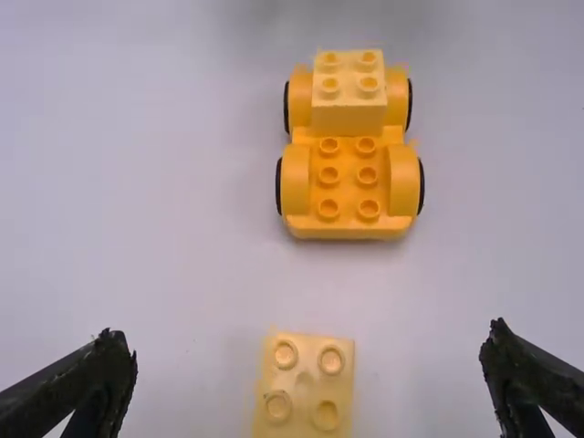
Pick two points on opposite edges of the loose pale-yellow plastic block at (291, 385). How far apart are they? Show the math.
Real size: about 3.1 cm
Opposite edges: (258, 384), (352, 388)
Size in the image = sqrt((352 - 258)^2 + (388 - 384)^2) = 94 px
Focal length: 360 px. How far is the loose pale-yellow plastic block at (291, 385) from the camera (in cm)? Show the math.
Depth = focal length * real size / size in the image = 360 * 3.1 / 94 = 11.9 cm
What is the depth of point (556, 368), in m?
0.070
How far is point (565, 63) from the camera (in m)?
0.202
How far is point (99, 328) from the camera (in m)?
0.151
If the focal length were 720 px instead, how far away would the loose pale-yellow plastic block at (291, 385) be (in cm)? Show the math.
Depth = focal length * real size / size in the image = 720 * 3.1 / 94 = 23.7 cm
